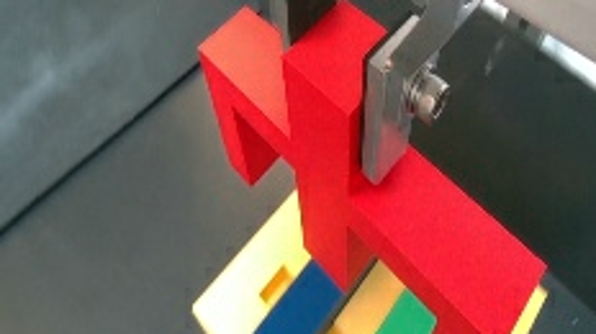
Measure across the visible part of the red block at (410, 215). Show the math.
Actual size ≈ 15.7 cm
Edges: (237, 15), (511, 332)
Size in the image = √((511 - 237)² + (332 - 15)²) = 419 px
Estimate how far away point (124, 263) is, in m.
0.426
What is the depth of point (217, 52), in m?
0.185
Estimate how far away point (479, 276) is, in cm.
13.1
